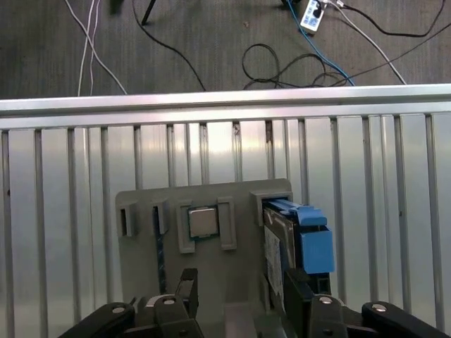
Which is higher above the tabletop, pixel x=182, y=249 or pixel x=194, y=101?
It's pixel x=182, y=249.
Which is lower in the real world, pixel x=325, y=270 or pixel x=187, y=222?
It's pixel x=187, y=222.
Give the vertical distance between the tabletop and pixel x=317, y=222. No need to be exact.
Its height is 16 centimetres.
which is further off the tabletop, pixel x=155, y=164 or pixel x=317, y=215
It's pixel x=317, y=215.
